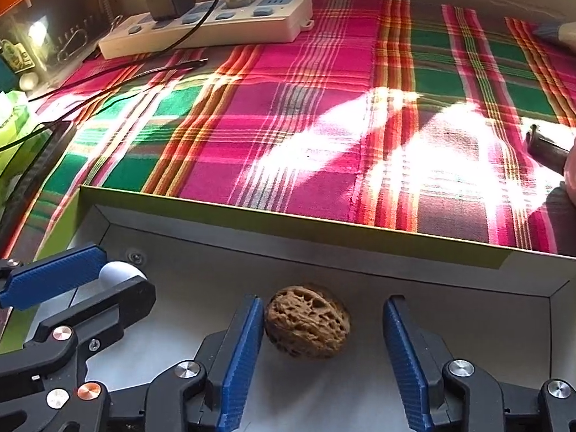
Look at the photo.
Prompt: Suppose a hand passes sideways just in front of the lens, blocking the egg at pixel (120, 274) later than the walnut. From which side, right or left, did it enter?
Response: right

Prompt: If you cut out the walnut and the egg at pixel (120, 274) and pasted them in a row keeping their left-to-right order, which would be leftmost, the walnut or the egg at pixel (120, 274)?
Response: the egg

Prompt: To slide the box at pixel (574, 290) away from the centre of the photo, which side of it should I push, left or right?
Response: left

